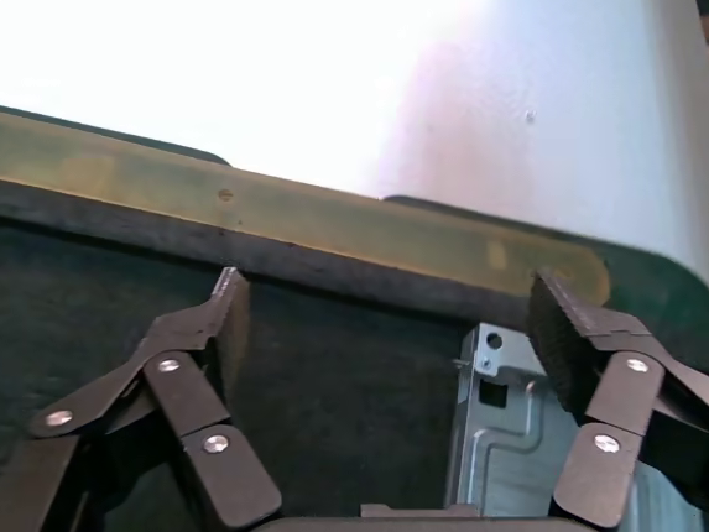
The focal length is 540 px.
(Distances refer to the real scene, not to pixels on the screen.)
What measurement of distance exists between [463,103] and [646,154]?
0.137 metres

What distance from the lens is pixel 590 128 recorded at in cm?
39.4

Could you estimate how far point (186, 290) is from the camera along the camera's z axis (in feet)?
0.820

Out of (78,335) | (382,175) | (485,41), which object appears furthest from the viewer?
(485,41)

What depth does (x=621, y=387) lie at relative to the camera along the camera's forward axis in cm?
9.9

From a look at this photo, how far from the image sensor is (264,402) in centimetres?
23.2

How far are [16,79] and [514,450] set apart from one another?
14.59 inches

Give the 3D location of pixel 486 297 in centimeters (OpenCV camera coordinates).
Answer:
(6.5, 1.5, 26.5)

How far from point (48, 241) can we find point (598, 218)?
320 mm

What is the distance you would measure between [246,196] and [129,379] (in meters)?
0.180

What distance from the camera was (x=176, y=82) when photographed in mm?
357

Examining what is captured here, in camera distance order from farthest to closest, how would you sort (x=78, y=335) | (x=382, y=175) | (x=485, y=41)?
1. (x=485, y=41)
2. (x=382, y=175)
3. (x=78, y=335)

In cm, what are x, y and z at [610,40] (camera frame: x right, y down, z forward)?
(21.3, -18.8, 44.5)

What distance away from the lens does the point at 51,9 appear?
378mm

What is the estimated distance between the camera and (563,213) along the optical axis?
35.1 cm

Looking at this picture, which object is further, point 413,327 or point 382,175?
point 382,175

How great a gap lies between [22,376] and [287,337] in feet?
0.366

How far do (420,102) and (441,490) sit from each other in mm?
266

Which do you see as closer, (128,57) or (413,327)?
(413,327)

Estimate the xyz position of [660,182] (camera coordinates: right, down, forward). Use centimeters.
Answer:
(21.4, -5.8, 37.5)

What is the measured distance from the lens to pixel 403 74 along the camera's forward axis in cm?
39.9

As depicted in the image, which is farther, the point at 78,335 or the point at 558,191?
the point at 558,191

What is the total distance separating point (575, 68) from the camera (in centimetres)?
42.3
